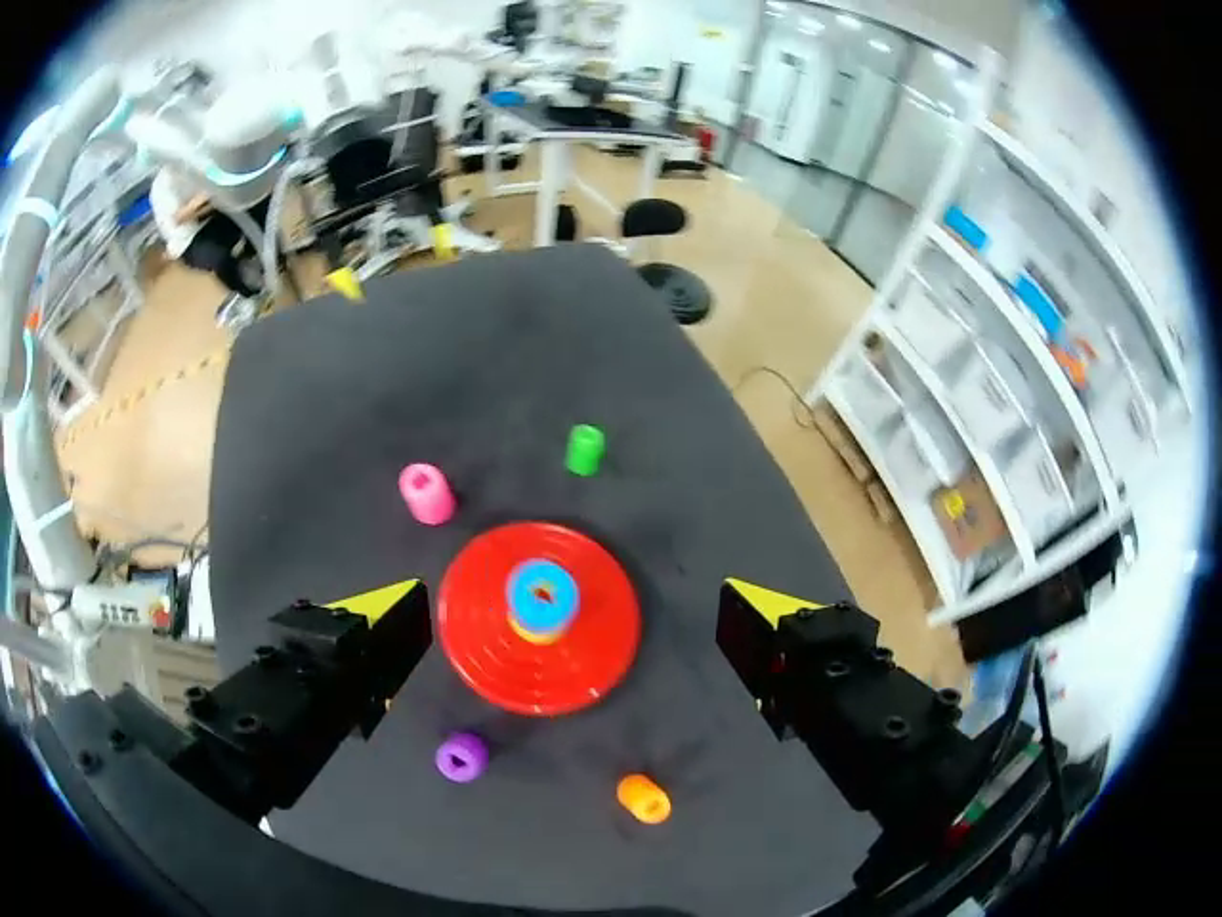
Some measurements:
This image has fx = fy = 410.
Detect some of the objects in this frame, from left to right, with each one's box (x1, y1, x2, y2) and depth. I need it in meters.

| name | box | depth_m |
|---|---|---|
| pink cylinder | [399, 464, 456, 525] | 0.324 |
| purple cylinder | [435, 732, 489, 783] | 0.216 |
| red plate | [437, 522, 640, 716] | 0.287 |
| green cylinder | [565, 424, 605, 476] | 0.377 |
| black office chair | [621, 199, 712, 325] | 1.249 |

